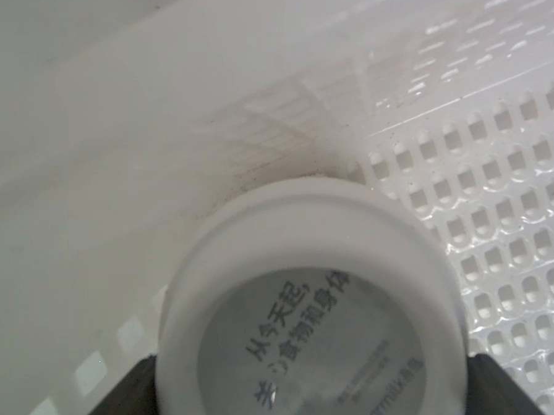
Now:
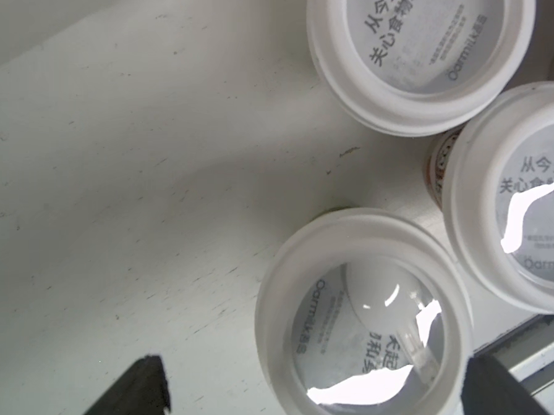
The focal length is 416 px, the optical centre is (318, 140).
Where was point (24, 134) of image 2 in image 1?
out of view
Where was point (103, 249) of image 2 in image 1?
out of view
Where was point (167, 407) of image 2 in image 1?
moved
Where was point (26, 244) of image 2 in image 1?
out of view
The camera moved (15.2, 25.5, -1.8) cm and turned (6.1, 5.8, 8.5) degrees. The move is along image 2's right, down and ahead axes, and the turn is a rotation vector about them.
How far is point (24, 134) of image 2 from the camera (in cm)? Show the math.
In image 1: out of view, so can't triangulate
Depth ~ 19.5 cm
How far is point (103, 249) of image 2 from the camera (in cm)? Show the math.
In image 1: out of view, so can't triangulate
Depth ~ 19.9 cm
